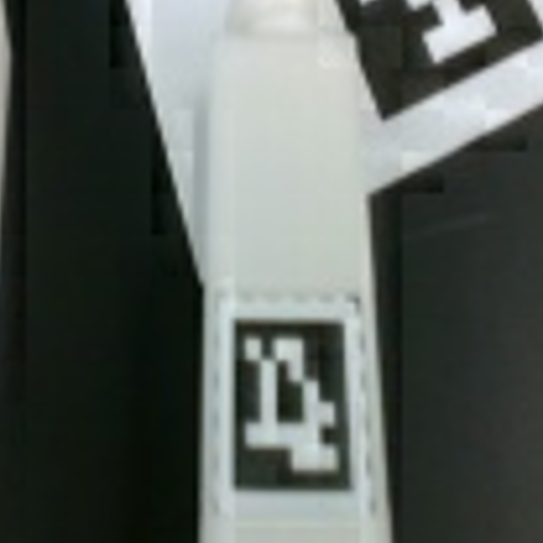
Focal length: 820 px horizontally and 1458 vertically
Work out how far pixel (326, 336) is from the camera's viewpoint. Use meters.
0.144m
Any idea how far pixel (326, 336) is from pixel (127, 154) (meters)?
0.074m
For this image, determine the depth of pixel (112, 211). Use meters.
0.192m
For this image, determine the depth of pixel (143, 326). Use meters.
0.180m
Check whether the distance from the camera to pixel (60, 253) exceeds 0.1m.
yes
Quick one: depth of pixel (425, 180) (meters)?
0.198m
